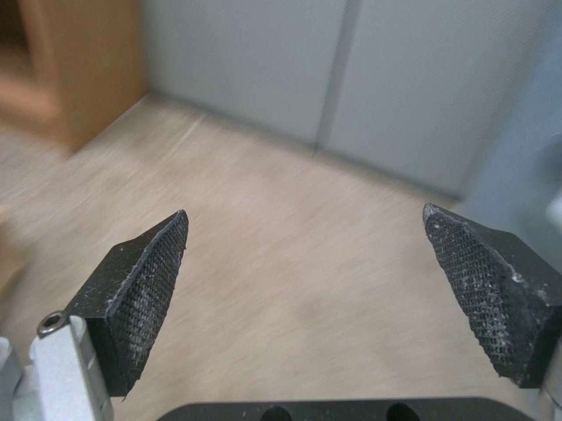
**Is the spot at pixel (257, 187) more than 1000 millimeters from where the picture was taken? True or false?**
False.

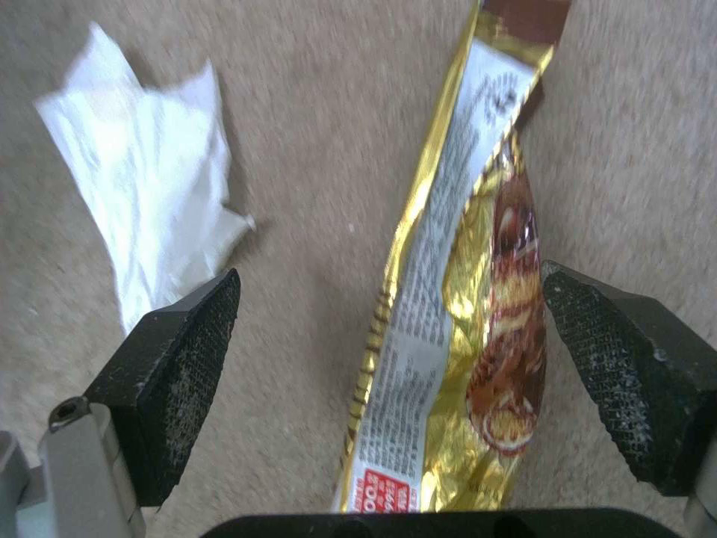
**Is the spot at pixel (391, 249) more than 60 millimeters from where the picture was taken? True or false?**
True.

